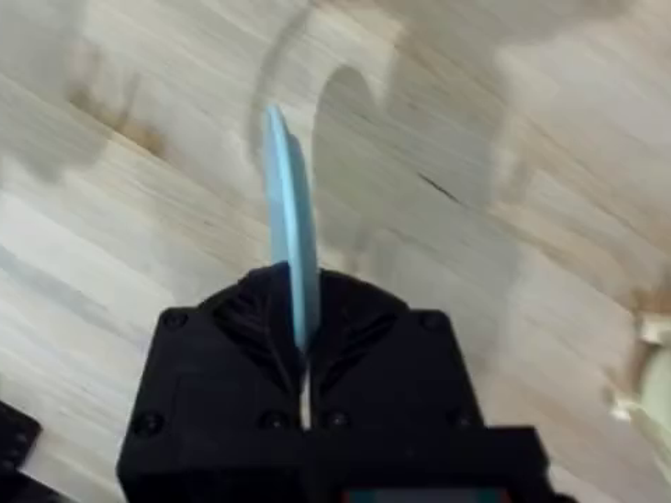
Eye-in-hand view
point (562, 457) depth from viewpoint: 0.435 m
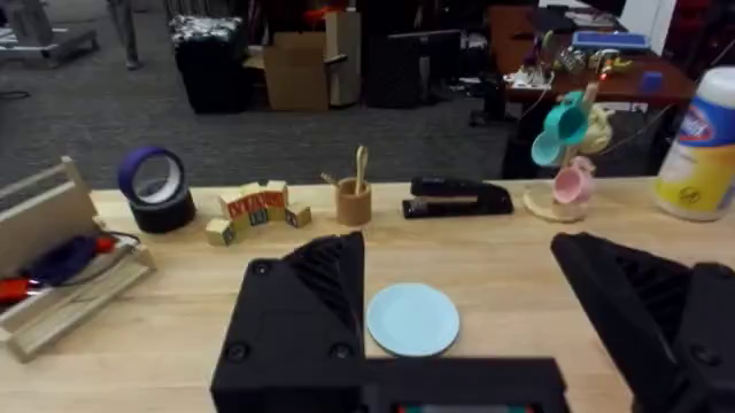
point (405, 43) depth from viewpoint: 3.119 m
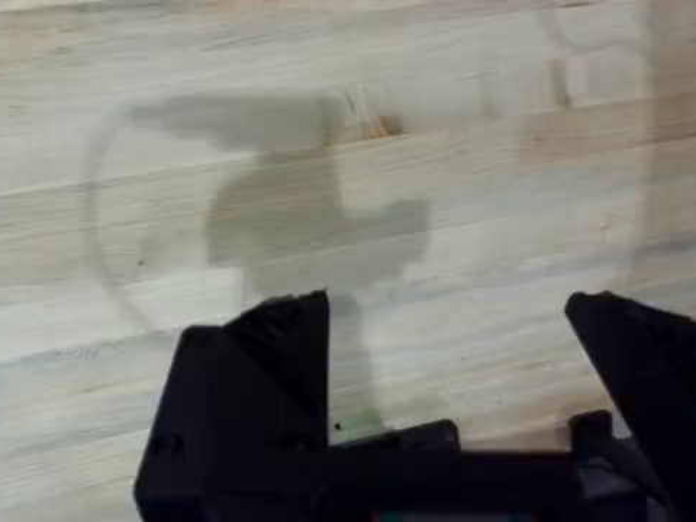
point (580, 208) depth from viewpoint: 0.529 m
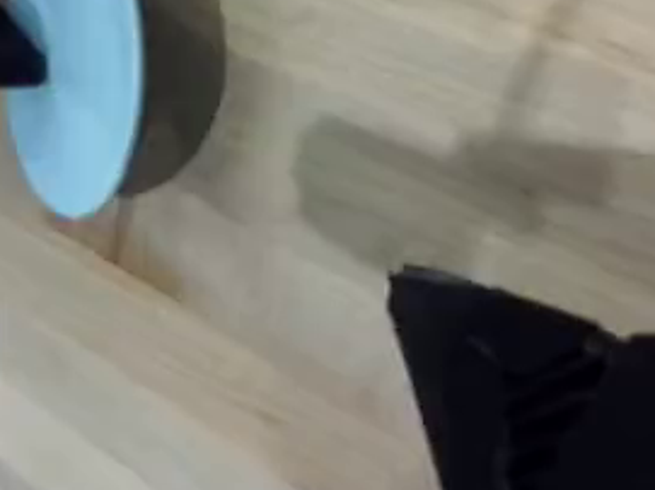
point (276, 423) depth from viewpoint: 0.350 m
